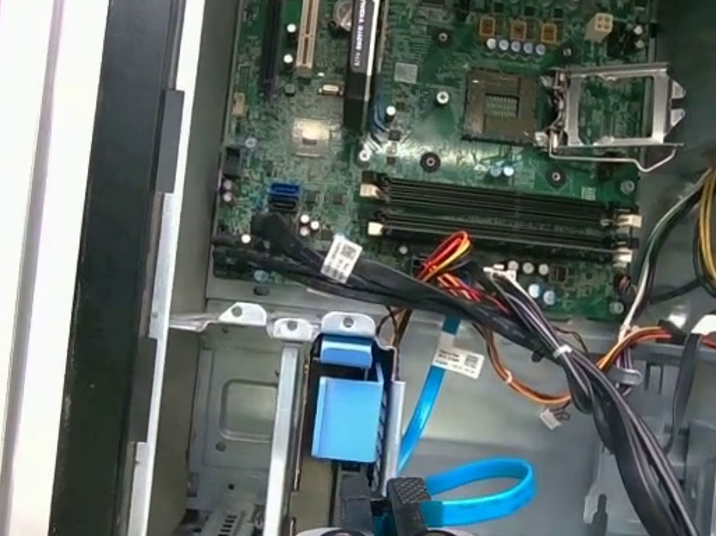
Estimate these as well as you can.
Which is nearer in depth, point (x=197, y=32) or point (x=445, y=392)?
Point (x=197, y=32).
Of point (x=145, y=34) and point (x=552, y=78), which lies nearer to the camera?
Point (x=145, y=34).
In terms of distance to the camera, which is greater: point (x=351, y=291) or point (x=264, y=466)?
Point (x=264, y=466).
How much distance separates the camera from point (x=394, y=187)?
Approx. 316 millimeters.
